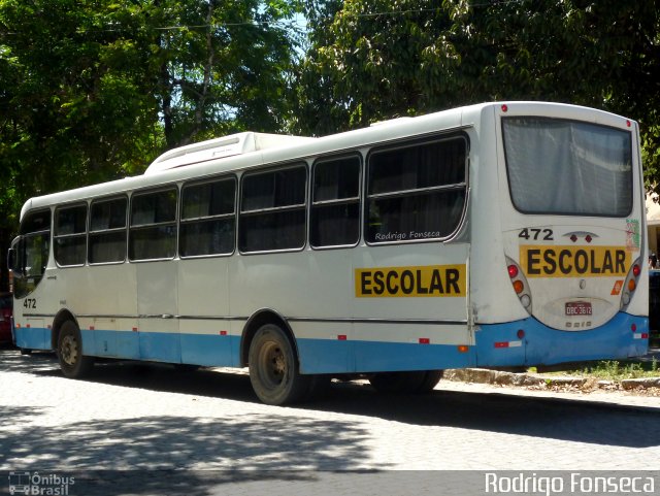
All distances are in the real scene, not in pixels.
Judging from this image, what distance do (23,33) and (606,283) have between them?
17426 millimetres

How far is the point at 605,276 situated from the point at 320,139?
3617 millimetres

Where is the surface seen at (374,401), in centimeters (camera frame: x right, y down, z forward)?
(56, 192, 1284)

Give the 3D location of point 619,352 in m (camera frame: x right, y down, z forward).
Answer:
(3.01, 1.08, 10.67)

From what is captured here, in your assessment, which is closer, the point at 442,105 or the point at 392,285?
the point at 392,285

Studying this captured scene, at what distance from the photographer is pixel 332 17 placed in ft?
89.8

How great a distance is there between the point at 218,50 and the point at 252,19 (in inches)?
58.4

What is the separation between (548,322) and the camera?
10.0m

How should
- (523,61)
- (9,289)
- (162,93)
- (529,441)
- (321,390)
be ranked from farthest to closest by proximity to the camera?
(9,289) → (162,93) → (523,61) → (321,390) → (529,441)

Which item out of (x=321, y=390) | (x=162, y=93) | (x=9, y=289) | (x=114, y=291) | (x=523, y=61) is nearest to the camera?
(x=321, y=390)

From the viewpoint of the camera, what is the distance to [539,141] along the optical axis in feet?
33.7

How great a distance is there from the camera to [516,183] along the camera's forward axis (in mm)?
10016

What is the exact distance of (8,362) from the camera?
2081 centimetres

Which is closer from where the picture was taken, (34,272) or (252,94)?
(34,272)

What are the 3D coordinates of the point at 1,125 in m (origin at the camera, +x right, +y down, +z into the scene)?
(-7.74, -2.89, 24.19)

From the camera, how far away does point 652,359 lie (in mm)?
15297

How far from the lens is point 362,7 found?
21359mm

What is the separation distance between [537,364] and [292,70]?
65.0 ft

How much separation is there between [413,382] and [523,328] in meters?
3.53

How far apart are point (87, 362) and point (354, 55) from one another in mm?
8688

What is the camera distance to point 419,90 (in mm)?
21312

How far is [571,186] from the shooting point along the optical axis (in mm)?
10461

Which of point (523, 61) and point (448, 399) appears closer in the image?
point (448, 399)
